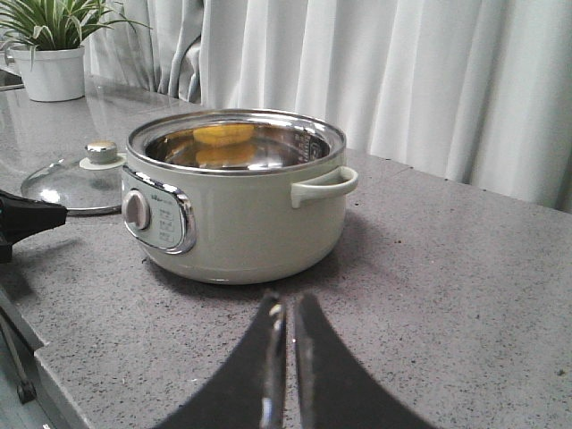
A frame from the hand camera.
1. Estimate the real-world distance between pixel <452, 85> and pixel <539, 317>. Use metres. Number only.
0.408
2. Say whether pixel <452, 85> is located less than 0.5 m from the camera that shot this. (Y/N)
N
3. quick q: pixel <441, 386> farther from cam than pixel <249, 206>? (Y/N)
N
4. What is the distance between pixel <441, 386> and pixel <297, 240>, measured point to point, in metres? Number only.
0.174
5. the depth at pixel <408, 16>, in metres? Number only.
0.709
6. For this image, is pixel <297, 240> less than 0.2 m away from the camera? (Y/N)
N
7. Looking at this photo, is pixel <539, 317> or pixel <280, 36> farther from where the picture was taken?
pixel <280, 36>
